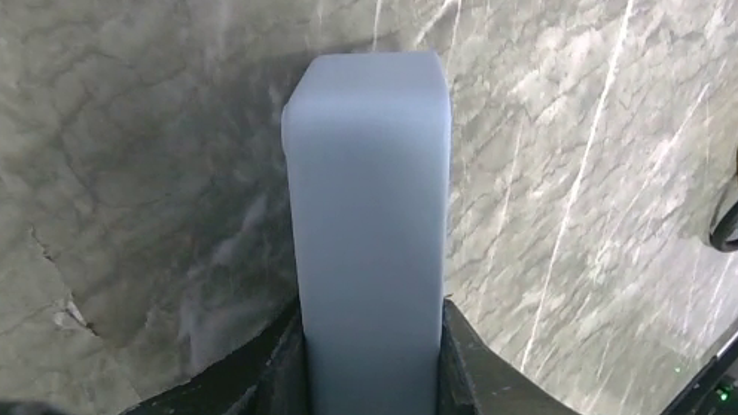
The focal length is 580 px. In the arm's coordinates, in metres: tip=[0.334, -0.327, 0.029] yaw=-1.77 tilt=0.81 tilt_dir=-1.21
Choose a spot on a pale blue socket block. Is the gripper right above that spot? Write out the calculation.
Pale blue socket block: pixel (371, 176)
Going straight down, the gripper lands at: (346, 284)
Error right in the picture ≈ -0.022 m, after correcting for the viewing angle (in raw pixels, the point is right of the landing spot)
Error up in the picture ≈ 0.050 m
Picture right, in the arm's axes = (cos(yaw), sin(yaw)) = (cos(-1.77), sin(-1.77)) = (-0.198, -0.980)
Picture up, in the arm's axes = (-sin(yaw), cos(yaw)) = (0.980, -0.198)
Move = error right · picture right + error up · picture up = -0.022 · (-0.198, -0.980) + 0.050 · (0.980, -0.198) = (0.053, 0.012) m
Goal = tip + move = (0.334, -0.327) + (0.053, 0.012) = (0.387, -0.315) m
Length of the move = √(0.053² + 0.012²) = 0.054 m
Lined up (within 0.02 m)? 0.054 ≥ 0.02, so no
